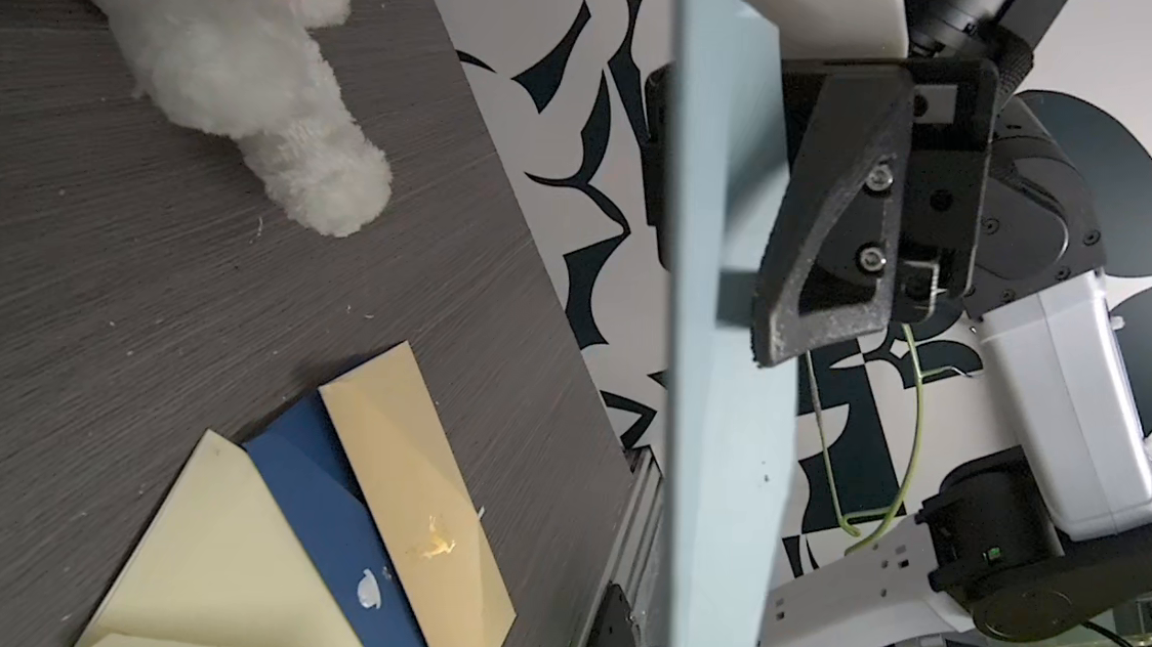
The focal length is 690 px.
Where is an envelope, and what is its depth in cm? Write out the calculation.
Pixel: (446, 560)
Endpoints: (389, 552), (477, 514)
Apparent size = sqrt((477 - 389)^2 + (552 - 514)^2) = 96 px
Real size ≈ 5.7 cm
Distance = focal length * real size / apparent size = 690 * 5.7 / 96 = 41.0 cm
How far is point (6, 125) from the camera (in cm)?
29.1
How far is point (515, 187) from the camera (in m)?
0.78
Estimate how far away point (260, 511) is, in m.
0.35
